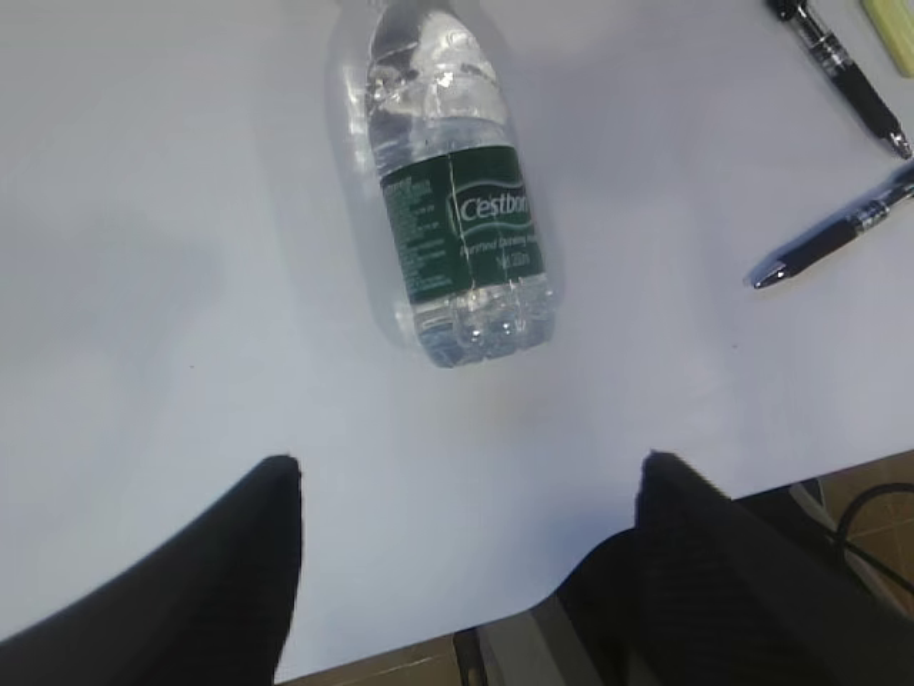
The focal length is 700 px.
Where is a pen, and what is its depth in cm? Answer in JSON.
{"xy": [890, 127], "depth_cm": 34.0}
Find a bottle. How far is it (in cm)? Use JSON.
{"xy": [436, 110], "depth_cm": 27.4}
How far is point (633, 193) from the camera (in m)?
0.336
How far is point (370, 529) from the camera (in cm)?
32.9
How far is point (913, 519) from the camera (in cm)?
131.1
